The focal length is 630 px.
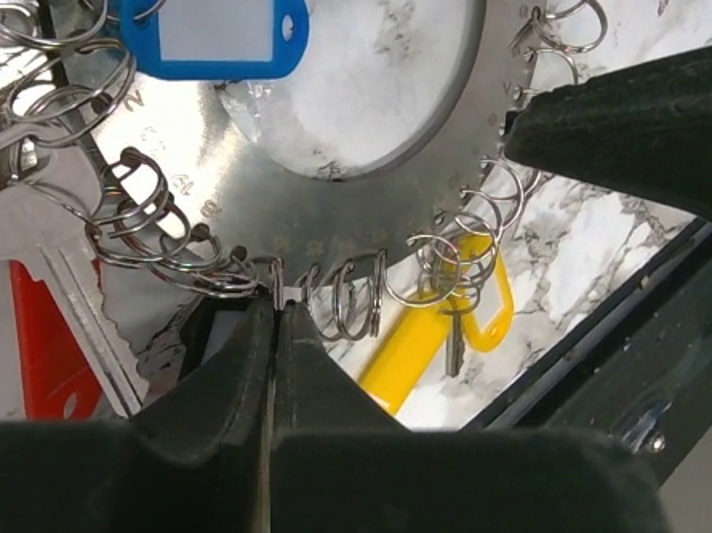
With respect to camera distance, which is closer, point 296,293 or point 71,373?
point 71,373

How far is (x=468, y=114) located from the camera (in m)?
0.18

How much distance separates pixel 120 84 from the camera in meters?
0.11

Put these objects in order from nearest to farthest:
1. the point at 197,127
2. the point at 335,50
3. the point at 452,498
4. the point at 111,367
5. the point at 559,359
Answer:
the point at 452,498 → the point at 111,367 → the point at 197,127 → the point at 335,50 → the point at 559,359

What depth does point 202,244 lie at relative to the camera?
13.7 cm

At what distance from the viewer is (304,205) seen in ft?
0.50

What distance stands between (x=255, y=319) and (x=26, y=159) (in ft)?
0.17

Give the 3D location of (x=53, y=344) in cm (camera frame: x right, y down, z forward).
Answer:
(-5.5, 1.4, 11.1)

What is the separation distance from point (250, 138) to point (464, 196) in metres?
0.07

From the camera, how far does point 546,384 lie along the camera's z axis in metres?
0.27

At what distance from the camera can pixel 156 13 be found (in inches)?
4.23

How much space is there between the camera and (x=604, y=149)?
0.09m

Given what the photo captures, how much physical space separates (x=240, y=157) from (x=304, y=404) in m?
0.07

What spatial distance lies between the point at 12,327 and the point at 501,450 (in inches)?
4.47

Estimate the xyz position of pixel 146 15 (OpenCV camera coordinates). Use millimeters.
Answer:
(-37, -44, 106)

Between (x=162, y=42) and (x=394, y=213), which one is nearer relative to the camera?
(x=162, y=42)

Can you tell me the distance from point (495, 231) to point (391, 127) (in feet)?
0.19

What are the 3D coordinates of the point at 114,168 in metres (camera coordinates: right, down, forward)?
(-0.047, -0.019, 0.118)

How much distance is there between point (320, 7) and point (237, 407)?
0.320 ft

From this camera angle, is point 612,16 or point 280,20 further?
point 612,16

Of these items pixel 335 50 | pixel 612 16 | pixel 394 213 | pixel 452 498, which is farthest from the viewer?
pixel 612 16

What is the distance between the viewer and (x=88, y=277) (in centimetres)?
10.1

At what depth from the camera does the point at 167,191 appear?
5.00 inches
